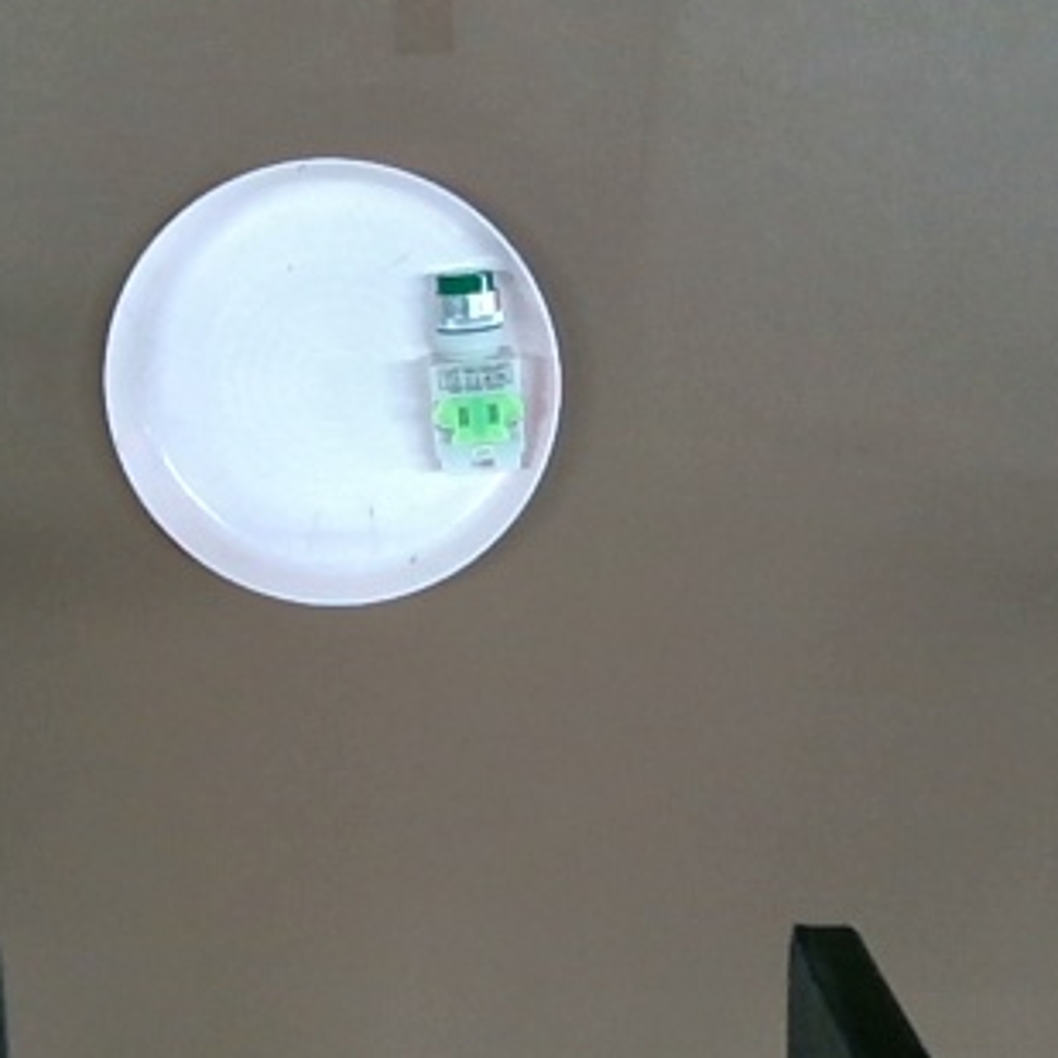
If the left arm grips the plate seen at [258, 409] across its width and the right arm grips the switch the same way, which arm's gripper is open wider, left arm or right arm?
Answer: left arm
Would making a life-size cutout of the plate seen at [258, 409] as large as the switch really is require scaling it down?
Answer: yes
